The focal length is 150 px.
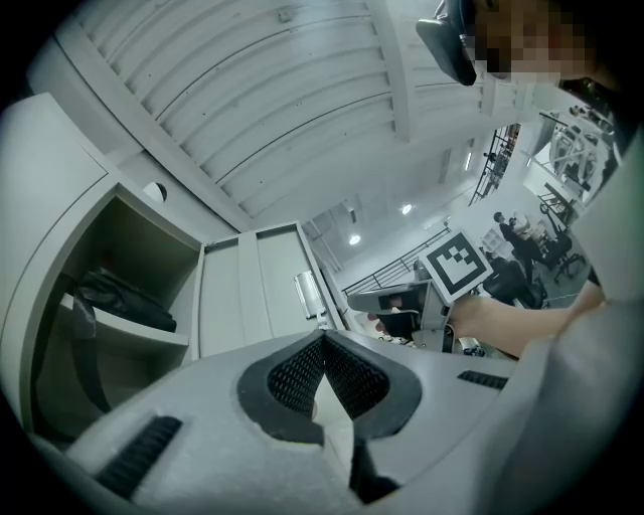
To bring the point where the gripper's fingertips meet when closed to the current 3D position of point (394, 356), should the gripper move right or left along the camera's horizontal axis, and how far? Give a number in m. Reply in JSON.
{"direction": "right", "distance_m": 0.031}

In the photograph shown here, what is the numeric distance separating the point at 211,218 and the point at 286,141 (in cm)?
88.1

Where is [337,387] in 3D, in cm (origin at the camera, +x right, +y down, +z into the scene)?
(1.1, 9.0, 8.4)

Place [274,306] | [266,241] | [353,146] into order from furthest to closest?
[353,146] → [266,241] → [274,306]

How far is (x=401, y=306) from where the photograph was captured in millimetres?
174

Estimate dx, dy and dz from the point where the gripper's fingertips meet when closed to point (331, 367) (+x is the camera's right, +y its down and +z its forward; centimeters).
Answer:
(-0.1, 2.5, -1.8)

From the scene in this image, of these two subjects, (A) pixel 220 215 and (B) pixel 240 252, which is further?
(A) pixel 220 215

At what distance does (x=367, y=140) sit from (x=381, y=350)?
67.69 inches

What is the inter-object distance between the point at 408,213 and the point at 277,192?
5.619 m

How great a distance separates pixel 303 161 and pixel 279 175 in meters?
0.254

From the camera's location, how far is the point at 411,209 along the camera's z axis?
206.24 inches

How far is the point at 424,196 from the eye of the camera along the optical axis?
15.985ft

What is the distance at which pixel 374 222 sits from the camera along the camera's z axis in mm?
5255

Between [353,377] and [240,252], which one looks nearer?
[353,377]

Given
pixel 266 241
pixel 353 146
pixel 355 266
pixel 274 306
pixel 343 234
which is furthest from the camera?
pixel 355 266

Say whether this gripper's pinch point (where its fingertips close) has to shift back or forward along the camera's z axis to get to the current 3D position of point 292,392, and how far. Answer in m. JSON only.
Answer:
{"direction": "back", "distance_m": 0.043}

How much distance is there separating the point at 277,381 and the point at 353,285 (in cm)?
626.1

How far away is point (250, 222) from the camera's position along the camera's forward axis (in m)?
1.417

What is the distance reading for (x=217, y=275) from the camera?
0.296 meters

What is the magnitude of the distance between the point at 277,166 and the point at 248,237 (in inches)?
45.39

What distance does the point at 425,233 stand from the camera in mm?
6071

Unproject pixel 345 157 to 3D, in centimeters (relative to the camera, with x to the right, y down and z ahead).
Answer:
(23.4, -95.6, 132.3)

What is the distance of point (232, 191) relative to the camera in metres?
1.215

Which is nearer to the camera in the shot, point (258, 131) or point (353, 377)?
point (353, 377)

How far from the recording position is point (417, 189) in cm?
451.8

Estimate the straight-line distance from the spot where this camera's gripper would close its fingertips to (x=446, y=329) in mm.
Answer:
151

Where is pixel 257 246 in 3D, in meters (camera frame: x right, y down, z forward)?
(-0.149, -0.020, 0.337)
